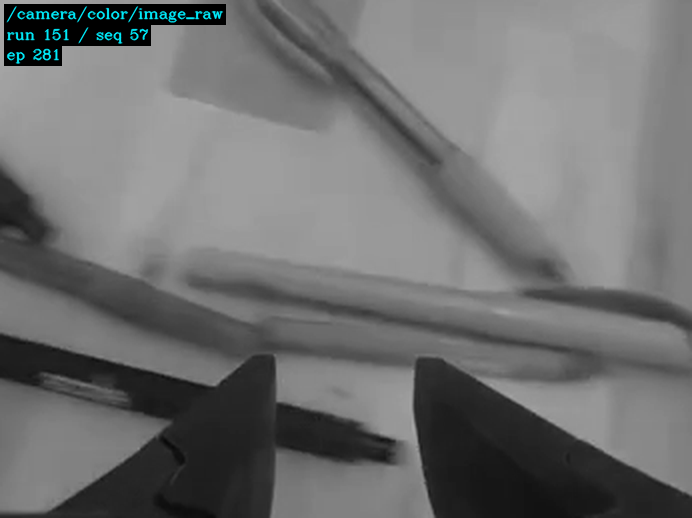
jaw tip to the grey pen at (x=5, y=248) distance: 93 millimetres
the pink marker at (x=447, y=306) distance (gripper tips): 58 millimetres
